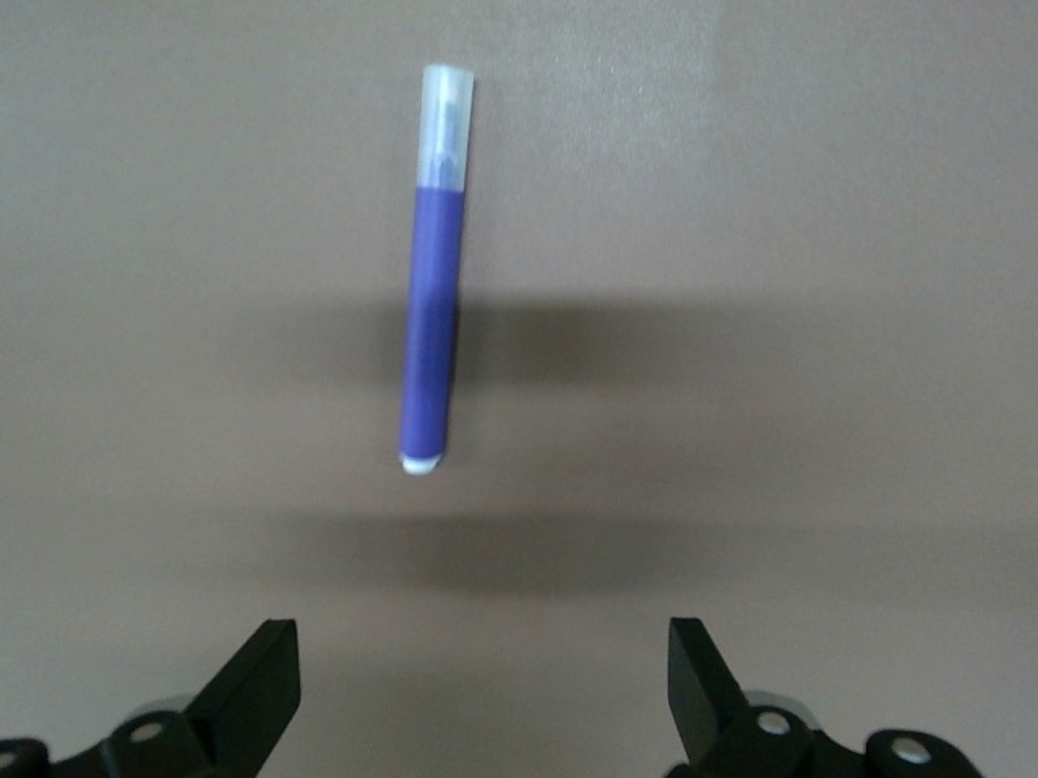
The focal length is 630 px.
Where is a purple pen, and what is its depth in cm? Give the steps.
Pixel: (430, 324)
Opposite edges: (421, 474), (449, 65)
Span in pixels = √((449 − 421)² + (474 − 65)²) = 410 px
Actual span ≈ 13.2 cm
Depth = focal length × actual span ÷ span in pixels = 630 × 13.2 ÷ 410 = 20.3 cm
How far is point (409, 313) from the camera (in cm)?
21.0
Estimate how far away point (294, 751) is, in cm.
27.5
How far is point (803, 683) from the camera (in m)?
0.247
